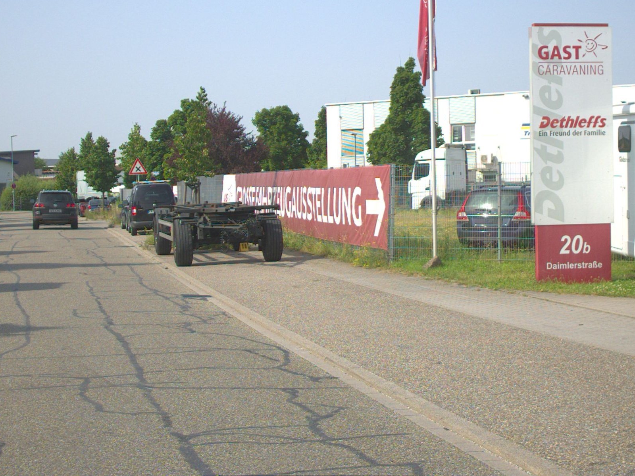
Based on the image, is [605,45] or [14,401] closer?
[14,401]

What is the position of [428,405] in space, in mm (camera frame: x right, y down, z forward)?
(853, 1275, 10427)

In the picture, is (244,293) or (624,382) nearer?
(624,382)

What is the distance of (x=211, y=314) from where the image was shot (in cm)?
1907

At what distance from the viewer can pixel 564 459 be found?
8.11 metres

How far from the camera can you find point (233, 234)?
103 ft

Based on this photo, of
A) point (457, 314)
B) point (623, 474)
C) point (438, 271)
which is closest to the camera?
point (623, 474)

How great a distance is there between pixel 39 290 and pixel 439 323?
9.71 m

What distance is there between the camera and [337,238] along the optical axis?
3279cm

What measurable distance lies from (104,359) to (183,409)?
3508 mm

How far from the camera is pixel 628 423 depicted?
9.15 m

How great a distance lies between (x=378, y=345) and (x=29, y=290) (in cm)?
1076

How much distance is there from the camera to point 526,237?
25.5m

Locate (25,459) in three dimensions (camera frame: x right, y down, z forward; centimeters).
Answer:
(-176, 133, 818)

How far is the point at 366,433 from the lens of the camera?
9.25 metres

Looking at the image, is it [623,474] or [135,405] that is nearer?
[623,474]

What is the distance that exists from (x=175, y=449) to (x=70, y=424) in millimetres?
1323

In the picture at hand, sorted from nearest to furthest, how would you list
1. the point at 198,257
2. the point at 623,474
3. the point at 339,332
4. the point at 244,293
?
the point at 623,474 → the point at 339,332 → the point at 244,293 → the point at 198,257

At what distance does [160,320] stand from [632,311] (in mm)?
6157

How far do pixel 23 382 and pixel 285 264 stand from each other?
17.8 meters

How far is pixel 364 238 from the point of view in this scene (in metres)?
30.2

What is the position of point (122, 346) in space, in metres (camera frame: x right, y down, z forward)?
(-2.15, 1.18, 14.92)

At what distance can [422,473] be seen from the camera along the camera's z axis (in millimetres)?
7979
